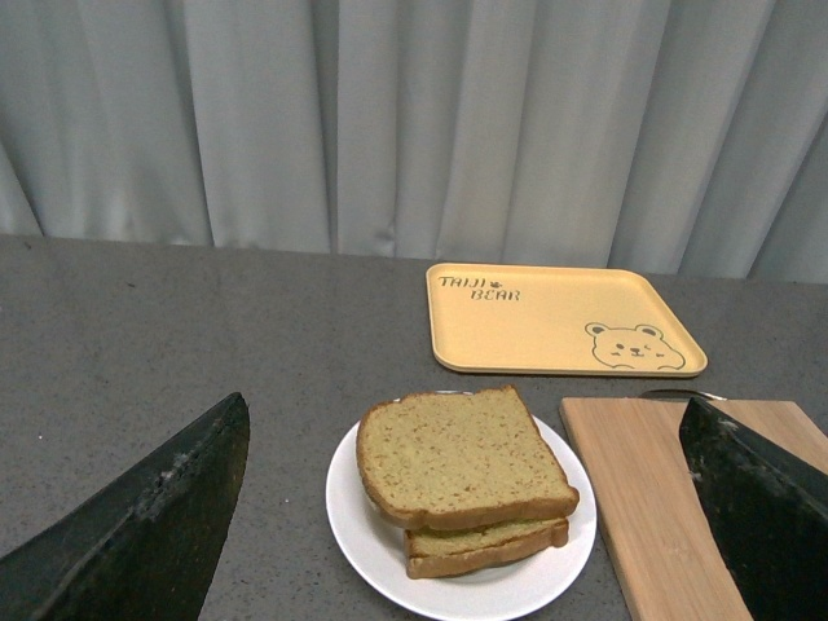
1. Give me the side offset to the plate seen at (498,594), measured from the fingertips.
It's 4.3 cm to the right.
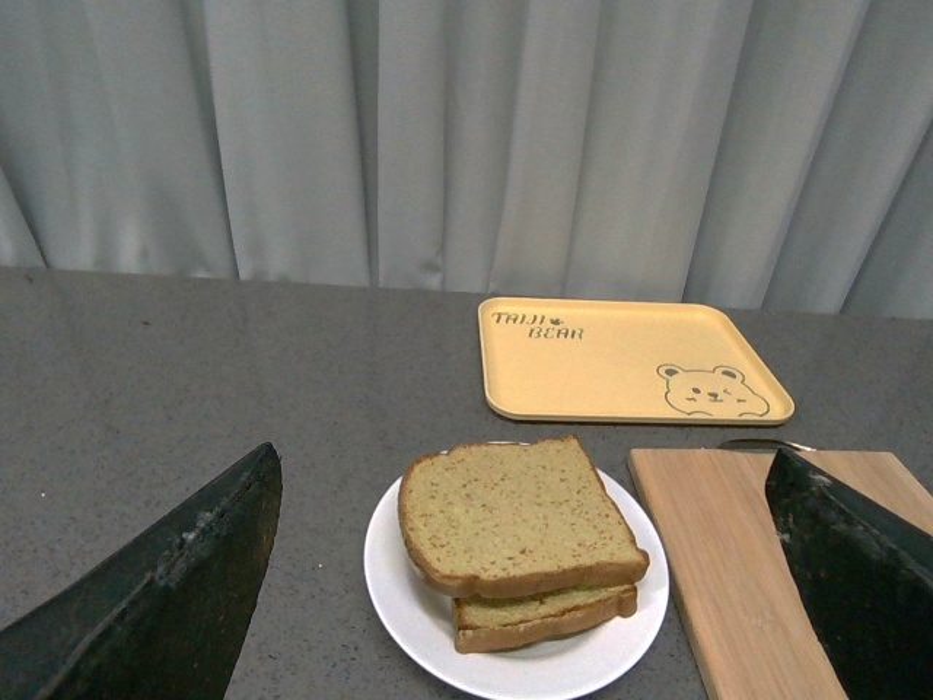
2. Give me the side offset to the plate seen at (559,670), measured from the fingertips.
It's 4.2 cm to the right.
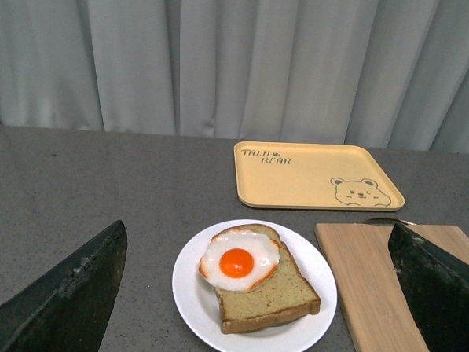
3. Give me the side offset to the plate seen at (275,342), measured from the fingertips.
It's 4.0 cm to the right.
